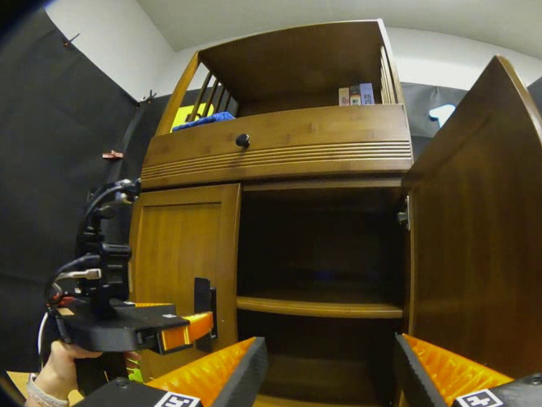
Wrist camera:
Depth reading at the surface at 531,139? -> around 8.0 cm
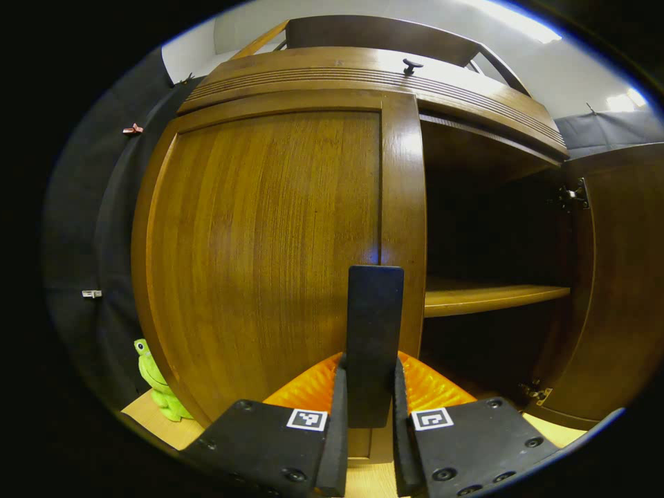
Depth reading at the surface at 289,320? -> around 15.8 cm
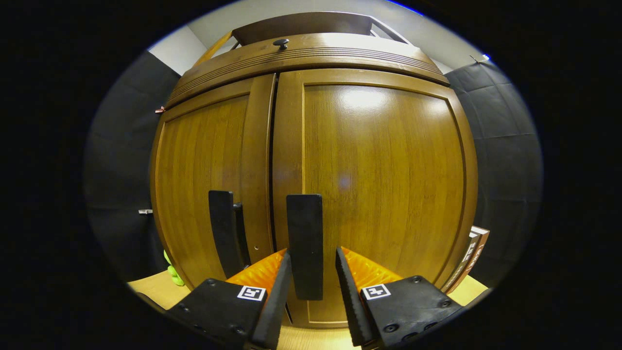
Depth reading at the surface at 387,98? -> around 14.9 cm
